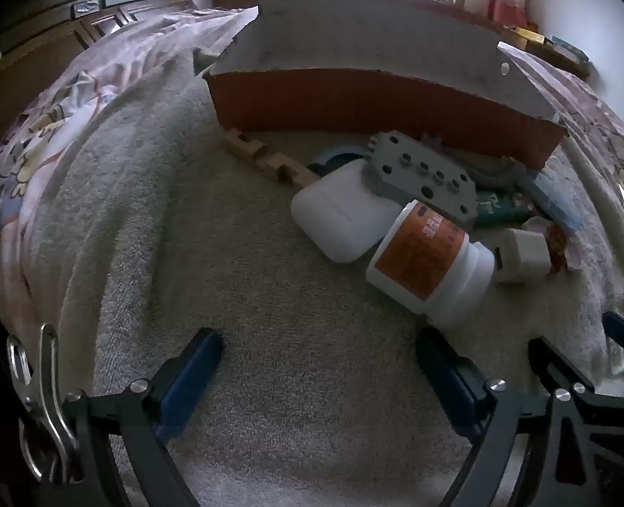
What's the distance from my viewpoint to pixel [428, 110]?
138 mm
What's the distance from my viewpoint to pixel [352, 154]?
134 mm
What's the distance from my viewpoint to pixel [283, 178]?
147 mm
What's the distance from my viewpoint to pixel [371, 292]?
116 mm
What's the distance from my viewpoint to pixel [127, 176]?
117 mm
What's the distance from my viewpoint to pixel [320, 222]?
114 mm
